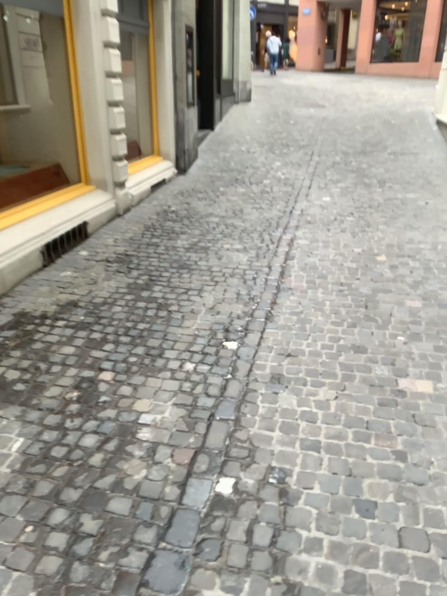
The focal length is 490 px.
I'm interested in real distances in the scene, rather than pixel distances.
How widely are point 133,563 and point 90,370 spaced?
1.32 meters

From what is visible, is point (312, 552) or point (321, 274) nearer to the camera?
point (312, 552)

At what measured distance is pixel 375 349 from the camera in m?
3.03

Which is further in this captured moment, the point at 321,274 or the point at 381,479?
the point at 321,274

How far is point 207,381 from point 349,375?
2.65ft

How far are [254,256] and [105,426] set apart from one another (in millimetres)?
2413

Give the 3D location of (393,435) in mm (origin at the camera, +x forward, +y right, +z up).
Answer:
(2318, 809, -681)

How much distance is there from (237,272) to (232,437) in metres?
2.02

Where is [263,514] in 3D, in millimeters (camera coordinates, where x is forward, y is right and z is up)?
(1916, 159, -873)

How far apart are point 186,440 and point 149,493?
0.35 meters

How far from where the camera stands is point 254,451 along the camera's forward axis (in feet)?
7.34

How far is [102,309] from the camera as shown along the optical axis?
3.56 meters

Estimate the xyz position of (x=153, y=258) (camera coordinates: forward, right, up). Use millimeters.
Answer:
(4426, -623, 299)

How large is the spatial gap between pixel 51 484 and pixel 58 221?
3.08 metres

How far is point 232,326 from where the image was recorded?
3340mm

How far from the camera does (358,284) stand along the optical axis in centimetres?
390

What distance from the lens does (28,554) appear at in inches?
68.9

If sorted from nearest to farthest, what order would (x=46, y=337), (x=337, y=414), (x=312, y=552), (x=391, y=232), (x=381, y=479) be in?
(x=312, y=552) < (x=381, y=479) < (x=337, y=414) < (x=46, y=337) < (x=391, y=232)

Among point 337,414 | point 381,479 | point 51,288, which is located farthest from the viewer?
point 51,288

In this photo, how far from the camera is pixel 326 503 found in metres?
1.96

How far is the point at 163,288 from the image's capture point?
3852 millimetres

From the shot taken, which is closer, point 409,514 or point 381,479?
point 409,514

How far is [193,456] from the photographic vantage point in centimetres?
221
